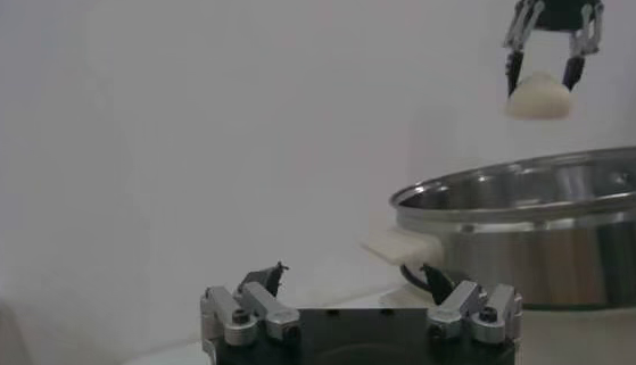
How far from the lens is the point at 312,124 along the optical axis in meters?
0.678

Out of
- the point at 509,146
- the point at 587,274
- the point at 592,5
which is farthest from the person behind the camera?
the point at 509,146

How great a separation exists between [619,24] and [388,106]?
0.530m

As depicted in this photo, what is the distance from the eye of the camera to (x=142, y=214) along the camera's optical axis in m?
0.649

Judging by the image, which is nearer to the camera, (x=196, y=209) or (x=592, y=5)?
(x=592, y=5)

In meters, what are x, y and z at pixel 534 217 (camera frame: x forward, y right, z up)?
(0.243, 0.145, -0.024)

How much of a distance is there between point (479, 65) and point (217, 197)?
55.3cm

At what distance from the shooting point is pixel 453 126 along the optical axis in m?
0.715

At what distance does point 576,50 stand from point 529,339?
34.2cm

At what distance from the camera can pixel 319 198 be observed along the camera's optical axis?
0.690 metres

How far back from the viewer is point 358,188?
0.699 m

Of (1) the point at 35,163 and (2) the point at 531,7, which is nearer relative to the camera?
(2) the point at 531,7

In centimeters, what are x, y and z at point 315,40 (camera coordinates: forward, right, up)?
(66.7, -0.4, 25.2)

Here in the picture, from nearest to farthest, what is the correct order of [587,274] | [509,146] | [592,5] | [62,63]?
1. [587,274]
2. [592,5]
3. [62,63]
4. [509,146]

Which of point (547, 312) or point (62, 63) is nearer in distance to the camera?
point (547, 312)

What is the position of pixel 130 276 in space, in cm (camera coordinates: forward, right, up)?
(65.5, -32.4, -16.3)

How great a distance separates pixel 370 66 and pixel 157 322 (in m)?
0.596

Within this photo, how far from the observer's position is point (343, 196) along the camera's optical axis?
2.283 feet

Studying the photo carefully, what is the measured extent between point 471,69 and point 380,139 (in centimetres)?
22.6

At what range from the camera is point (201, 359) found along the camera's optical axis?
1.948 ft

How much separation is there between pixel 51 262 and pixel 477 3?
0.889m

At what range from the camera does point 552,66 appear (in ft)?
2.403

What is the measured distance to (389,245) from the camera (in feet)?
1.033
